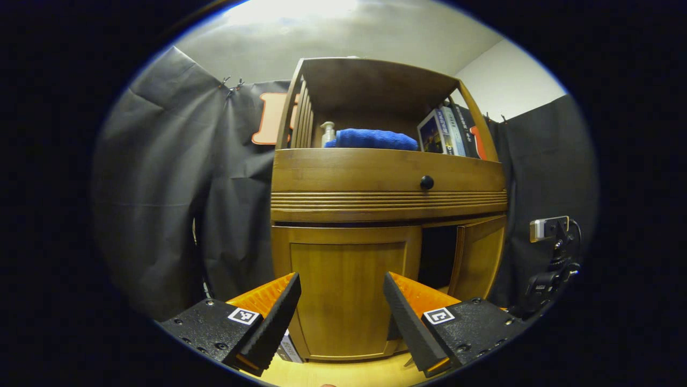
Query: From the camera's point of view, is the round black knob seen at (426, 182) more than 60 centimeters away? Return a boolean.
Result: false
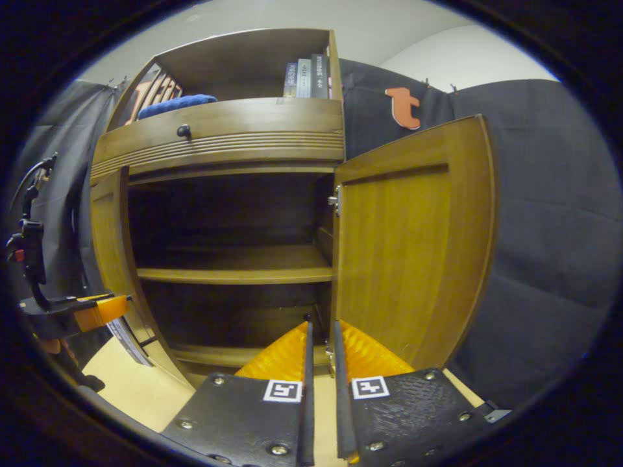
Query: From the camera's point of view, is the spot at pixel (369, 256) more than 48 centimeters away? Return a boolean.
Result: false
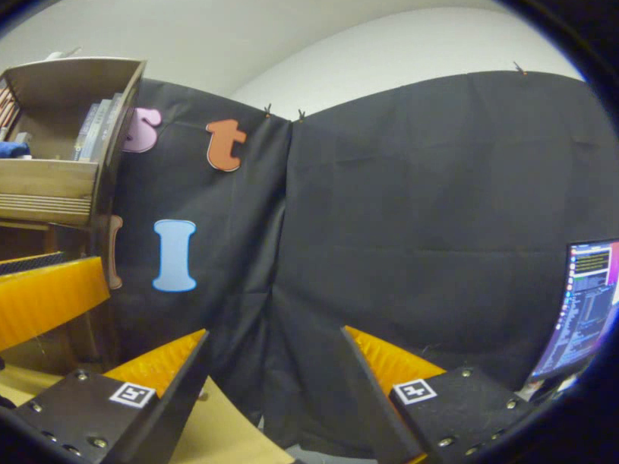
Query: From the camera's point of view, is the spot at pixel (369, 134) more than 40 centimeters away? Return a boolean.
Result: true
